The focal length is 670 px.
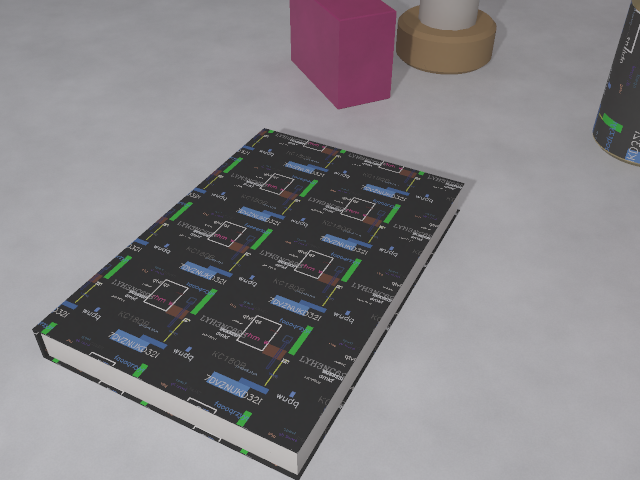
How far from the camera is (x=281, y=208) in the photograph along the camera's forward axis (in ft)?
1.337

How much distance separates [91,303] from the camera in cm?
34.4

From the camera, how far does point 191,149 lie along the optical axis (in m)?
0.501

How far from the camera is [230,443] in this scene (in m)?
0.305

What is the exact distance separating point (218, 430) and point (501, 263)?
19.8 centimetres

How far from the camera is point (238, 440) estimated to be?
0.301 metres

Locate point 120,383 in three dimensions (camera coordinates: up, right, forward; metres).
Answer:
(-0.070, -0.097, 0.325)

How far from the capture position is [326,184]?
0.427m

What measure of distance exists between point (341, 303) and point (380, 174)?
4.80 inches

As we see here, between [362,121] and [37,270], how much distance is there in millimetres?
269

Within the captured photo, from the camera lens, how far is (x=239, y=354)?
318mm

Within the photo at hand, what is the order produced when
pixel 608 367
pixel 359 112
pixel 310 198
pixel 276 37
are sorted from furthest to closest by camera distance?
pixel 276 37, pixel 359 112, pixel 310 198, pixel 608 367

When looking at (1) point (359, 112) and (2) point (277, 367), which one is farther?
(1) point (359, 112)

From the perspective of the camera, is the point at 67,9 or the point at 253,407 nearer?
the point at 253,407

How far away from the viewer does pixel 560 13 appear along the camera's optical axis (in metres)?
0.711

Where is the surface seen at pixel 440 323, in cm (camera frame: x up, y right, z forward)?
(-4.6, 6.6, 36.5)

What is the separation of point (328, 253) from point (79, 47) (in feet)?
1.333
